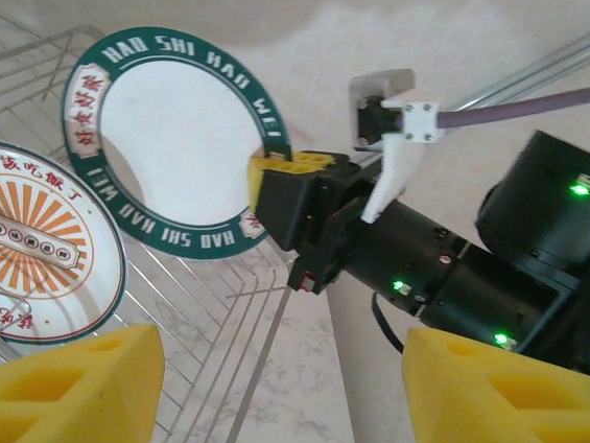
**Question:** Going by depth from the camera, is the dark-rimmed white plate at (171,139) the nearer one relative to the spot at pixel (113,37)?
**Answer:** No.

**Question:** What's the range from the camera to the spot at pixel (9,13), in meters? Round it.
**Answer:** The depth is 0.48 m.

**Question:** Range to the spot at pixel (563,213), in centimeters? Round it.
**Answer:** 19 cm.

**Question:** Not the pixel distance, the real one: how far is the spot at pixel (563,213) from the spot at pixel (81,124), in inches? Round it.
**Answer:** The distance is about 12 in.

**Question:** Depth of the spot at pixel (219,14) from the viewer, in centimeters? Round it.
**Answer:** Its depth is about 53 cm.

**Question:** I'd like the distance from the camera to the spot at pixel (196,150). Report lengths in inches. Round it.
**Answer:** 12 in or so.

